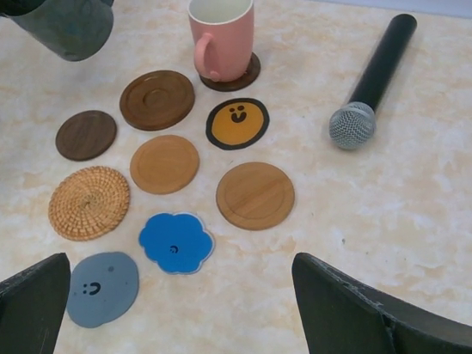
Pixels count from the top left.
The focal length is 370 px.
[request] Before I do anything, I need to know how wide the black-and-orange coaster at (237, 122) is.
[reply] 8.2cm.
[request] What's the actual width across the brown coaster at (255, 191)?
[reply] 8.9cm.
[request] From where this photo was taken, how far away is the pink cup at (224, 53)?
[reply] 47.5cm.
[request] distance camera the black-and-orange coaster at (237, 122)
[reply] 49.7cm.
